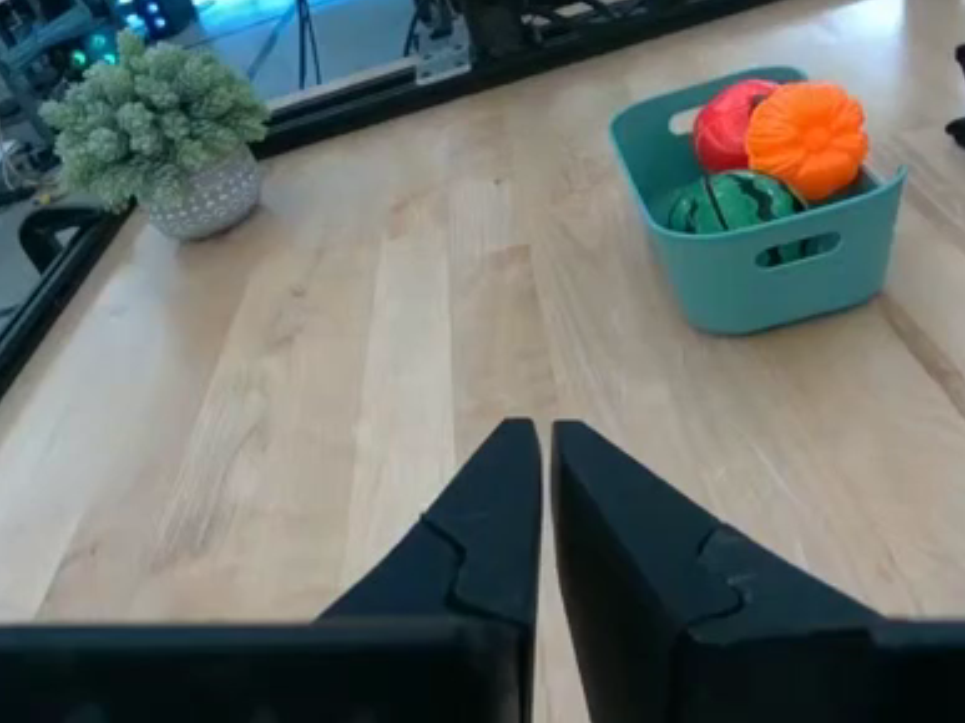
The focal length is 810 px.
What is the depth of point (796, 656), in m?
0.044
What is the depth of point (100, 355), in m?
0.520
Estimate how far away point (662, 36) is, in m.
0.686
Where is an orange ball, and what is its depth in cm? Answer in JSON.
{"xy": [804, 135], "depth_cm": 34.8}
